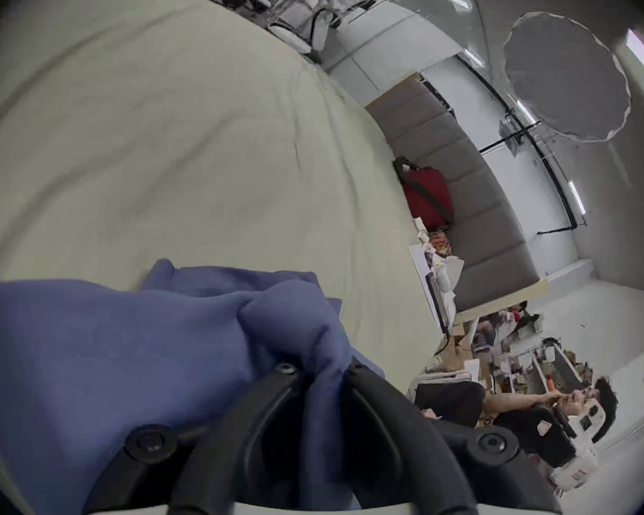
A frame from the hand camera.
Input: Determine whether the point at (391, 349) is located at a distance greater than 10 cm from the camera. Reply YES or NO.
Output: YES
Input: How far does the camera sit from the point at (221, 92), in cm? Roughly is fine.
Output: It's roughly 21 cm from the lens.
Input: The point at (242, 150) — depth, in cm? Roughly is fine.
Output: Around 20 cm.
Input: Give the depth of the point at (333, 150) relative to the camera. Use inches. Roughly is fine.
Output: Maybe 16 in.
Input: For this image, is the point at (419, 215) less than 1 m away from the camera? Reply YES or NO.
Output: YES
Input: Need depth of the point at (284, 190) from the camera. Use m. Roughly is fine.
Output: 0.23 m, roughly.
